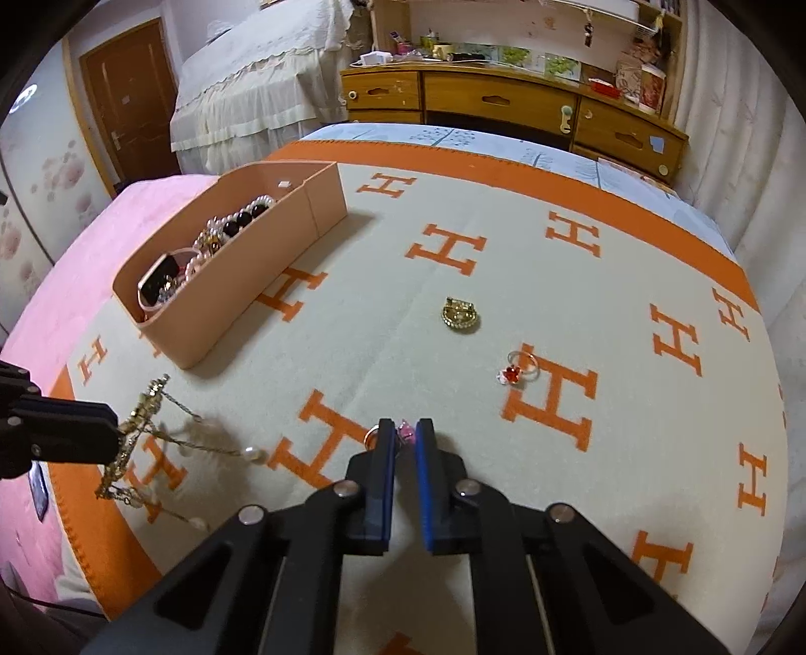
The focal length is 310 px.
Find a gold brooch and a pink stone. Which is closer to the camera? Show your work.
Gold brooch: pixel (459, 315), depth: about 16.3 cm
Pink stone: pixel (405, 432), depth: about 13.1 cm
Compare the depths: 13.1 < 16.3
Closer to the camera: pink stone
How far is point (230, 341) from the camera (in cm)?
17.0
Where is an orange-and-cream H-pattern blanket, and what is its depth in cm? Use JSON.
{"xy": [503, 252], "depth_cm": 19.6}
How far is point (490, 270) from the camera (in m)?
0.186
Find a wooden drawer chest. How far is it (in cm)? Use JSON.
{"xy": [503, 101], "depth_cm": 67.1}
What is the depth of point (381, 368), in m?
0.152
